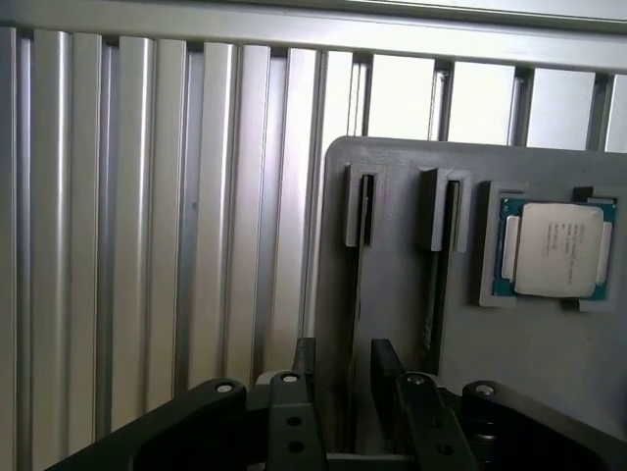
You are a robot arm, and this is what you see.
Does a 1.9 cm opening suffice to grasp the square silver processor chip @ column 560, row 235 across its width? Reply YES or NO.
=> NO
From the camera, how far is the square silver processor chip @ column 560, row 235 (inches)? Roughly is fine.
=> Somewhere near 7 in.
